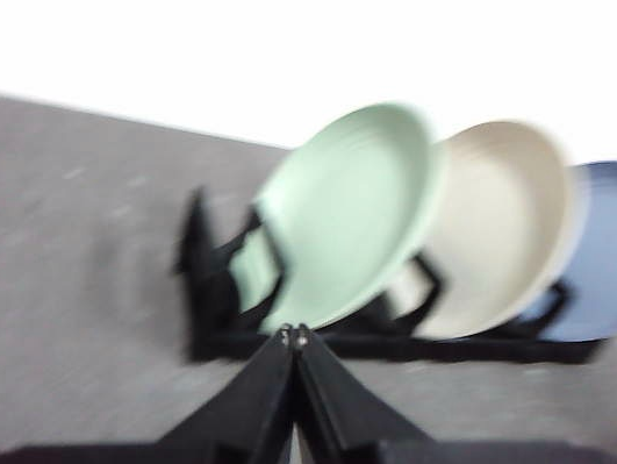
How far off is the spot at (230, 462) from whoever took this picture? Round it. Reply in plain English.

The distance from the camera to the spot at (230, 462) is 6 centimetres.

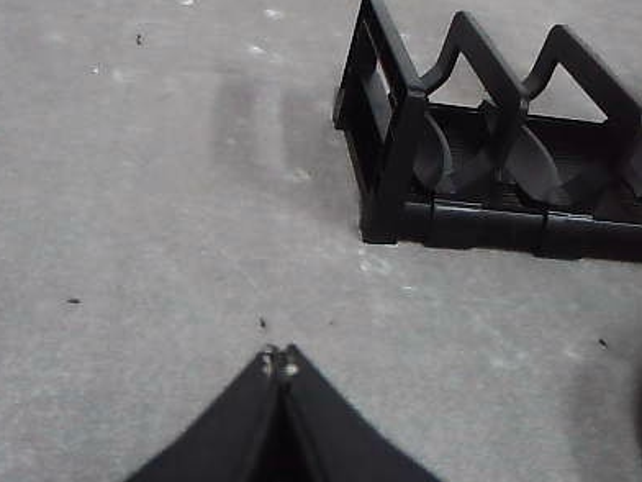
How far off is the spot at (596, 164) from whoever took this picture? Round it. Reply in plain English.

The distance from the camera to the spot at (596, 164) is 37 centimetres.

